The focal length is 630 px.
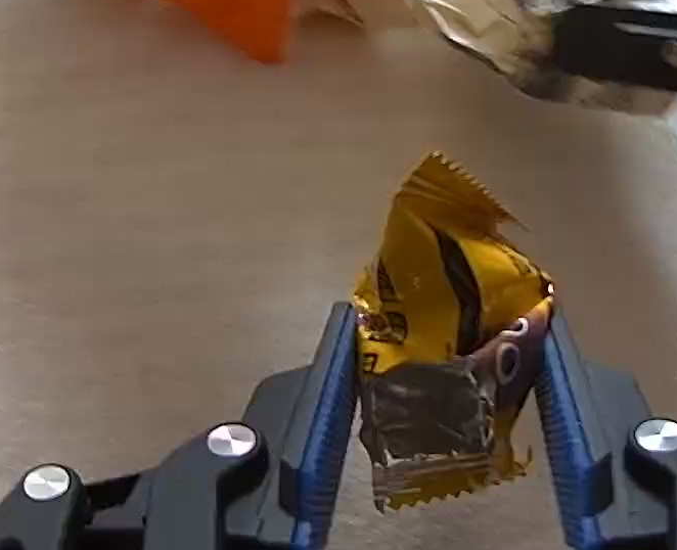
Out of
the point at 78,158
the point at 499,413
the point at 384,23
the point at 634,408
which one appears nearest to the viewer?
the point at 634,408

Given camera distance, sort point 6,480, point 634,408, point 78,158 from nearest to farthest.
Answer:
point 634,408
point 6,480
point 78,158

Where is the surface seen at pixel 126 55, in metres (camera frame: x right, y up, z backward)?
(-0.067, 0.063, -0.177)

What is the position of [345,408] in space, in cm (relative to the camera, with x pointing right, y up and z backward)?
(0.1, -2.2, -10.4)

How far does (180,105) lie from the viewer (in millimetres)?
173

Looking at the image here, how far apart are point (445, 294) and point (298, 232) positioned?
6.9cm

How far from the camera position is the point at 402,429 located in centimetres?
10.9

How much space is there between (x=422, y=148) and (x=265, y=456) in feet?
0.382

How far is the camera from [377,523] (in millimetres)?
140

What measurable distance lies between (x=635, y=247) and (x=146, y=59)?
15.9 cm

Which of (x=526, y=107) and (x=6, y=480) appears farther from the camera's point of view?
(x=526, y=107)

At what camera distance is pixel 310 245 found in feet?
0.537

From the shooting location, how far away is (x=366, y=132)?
0.179 m

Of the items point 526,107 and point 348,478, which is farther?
point 526,107

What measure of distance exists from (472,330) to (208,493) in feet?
0.164

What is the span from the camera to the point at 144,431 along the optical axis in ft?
0.463

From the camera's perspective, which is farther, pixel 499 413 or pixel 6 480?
pixel 6 480

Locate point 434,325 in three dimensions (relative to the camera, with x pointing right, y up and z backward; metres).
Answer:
(0.016, -0.008, -0.104)

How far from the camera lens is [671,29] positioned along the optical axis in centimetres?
11.1

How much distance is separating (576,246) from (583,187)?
21mm

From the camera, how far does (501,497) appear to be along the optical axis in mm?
144

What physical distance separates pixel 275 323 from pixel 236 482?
0.074m

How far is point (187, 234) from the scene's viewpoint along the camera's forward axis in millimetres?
160
